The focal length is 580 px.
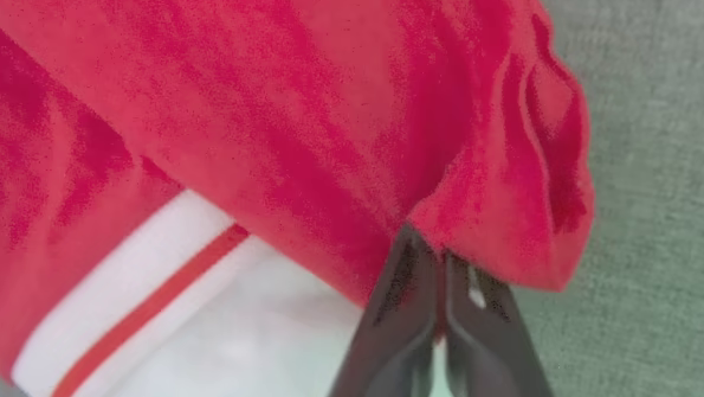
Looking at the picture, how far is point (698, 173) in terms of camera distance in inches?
3.92

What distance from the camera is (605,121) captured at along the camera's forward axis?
0.336 feet

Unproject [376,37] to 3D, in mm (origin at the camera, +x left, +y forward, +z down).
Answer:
(-4, 101, -28)

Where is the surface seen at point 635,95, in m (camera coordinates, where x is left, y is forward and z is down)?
(-0.051, 0.099, -0.018)

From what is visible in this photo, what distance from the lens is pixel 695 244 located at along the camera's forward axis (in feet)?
0.34

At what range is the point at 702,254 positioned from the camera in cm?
10.5

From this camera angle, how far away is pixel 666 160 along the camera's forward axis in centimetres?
10.1

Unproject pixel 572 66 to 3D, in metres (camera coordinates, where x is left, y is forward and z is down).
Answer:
(-0.040, 0.101, -0.024)

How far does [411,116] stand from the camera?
0.10 metres

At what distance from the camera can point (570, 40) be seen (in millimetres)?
100

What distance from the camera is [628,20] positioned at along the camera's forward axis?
0.10 m

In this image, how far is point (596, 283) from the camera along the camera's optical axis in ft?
0.37
